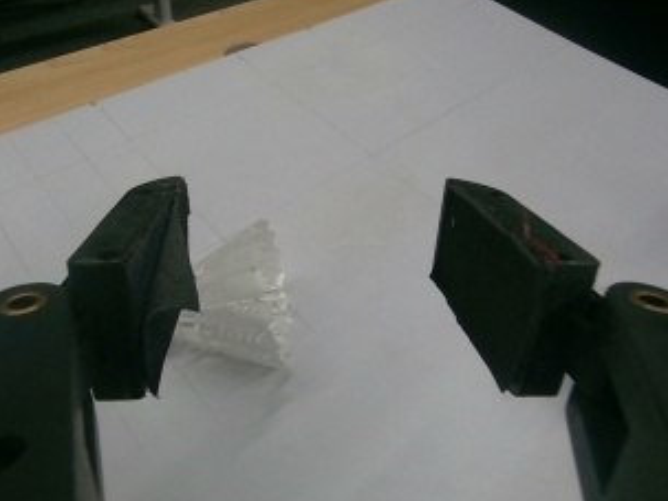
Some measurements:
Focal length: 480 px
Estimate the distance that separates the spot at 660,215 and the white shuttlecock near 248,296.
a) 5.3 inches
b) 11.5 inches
b
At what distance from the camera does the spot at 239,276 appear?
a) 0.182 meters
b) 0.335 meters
a
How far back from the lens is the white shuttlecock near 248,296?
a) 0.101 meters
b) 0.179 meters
b
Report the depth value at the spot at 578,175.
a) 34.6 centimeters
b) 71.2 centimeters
a
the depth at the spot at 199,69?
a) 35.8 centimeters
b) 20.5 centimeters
a
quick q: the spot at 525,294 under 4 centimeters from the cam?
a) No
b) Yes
a
